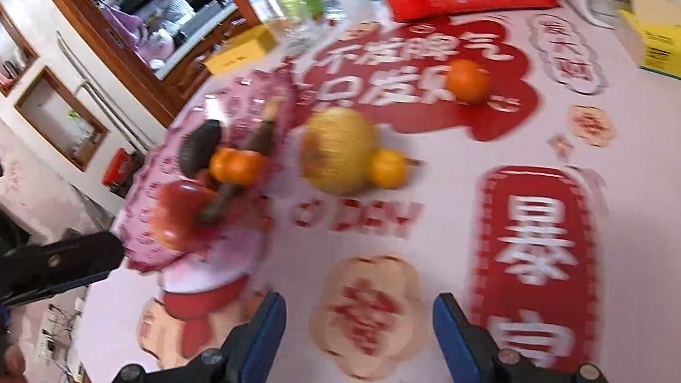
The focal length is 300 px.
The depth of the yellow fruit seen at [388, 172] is 23 cm.
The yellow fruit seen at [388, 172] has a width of 3 cm.
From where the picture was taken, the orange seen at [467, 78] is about 24 cm away.
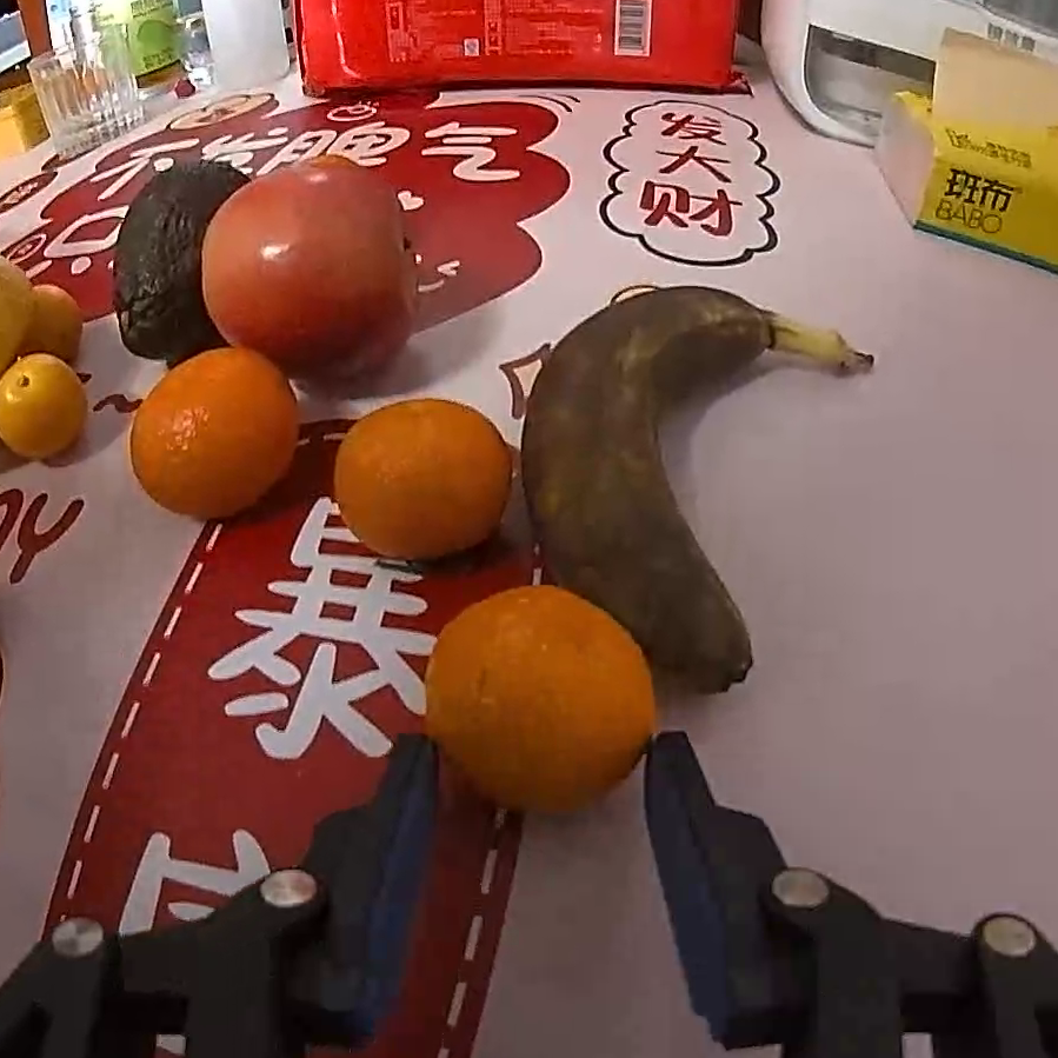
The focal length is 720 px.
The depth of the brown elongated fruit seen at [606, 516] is 15 cm.
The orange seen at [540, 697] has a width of 4 cm.
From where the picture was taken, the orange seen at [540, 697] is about 11 cm away.
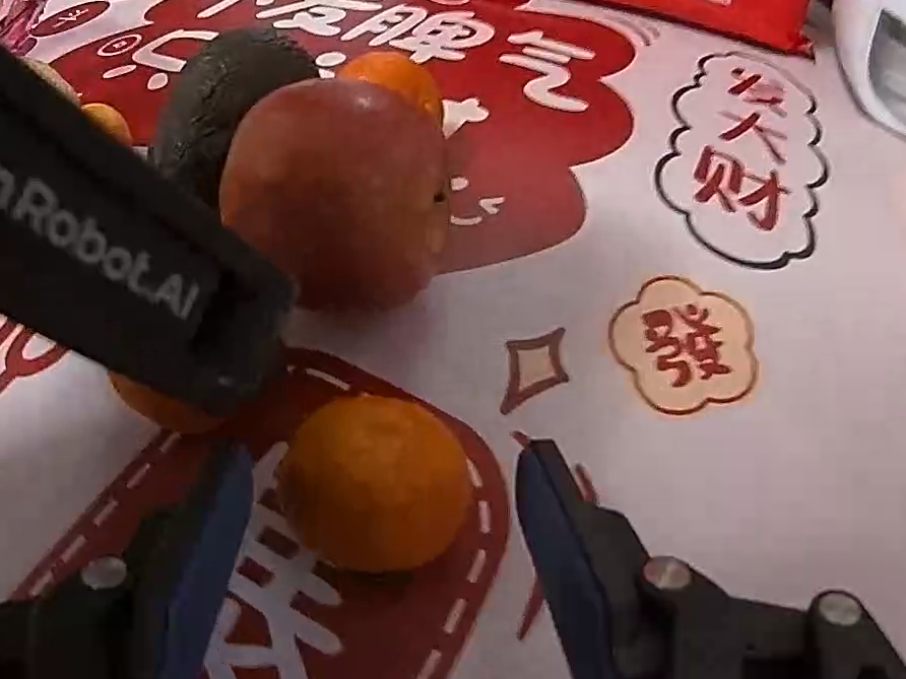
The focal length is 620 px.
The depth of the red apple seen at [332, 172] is 14 cm.
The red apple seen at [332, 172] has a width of 6 cm.
